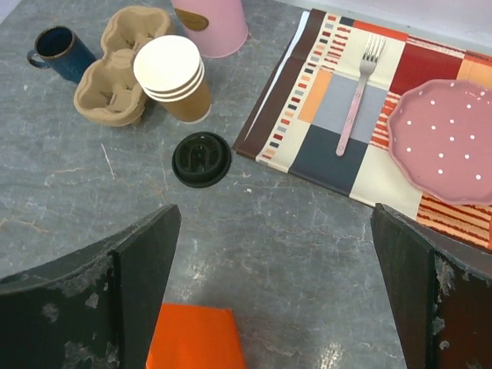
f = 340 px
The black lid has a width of 86 mm.
